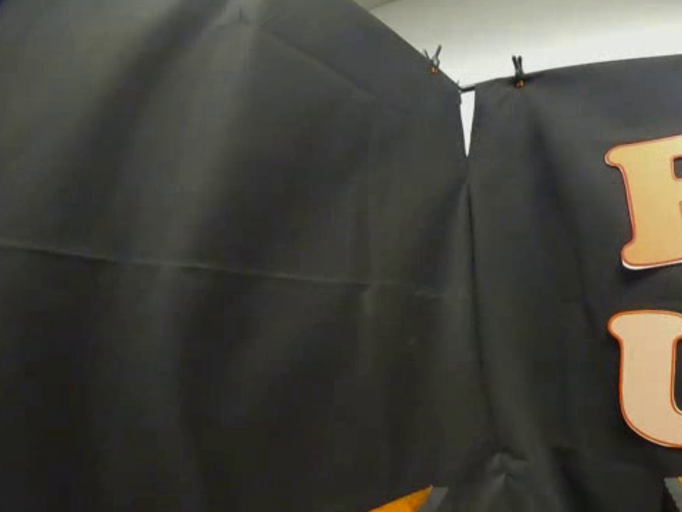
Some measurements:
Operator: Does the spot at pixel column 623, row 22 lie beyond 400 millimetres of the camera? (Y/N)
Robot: Y.
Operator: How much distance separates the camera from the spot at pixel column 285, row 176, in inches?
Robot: Roughly 25.2 inches from the viewpoint.
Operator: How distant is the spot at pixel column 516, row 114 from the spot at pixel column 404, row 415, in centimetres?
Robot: ~80.6 centimetres
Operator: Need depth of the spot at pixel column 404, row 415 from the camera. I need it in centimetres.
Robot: Roughly 71.8 centimetres.
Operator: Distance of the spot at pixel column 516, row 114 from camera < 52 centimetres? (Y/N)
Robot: N.
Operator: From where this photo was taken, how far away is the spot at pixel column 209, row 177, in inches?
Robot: It's 21.7 inches away.
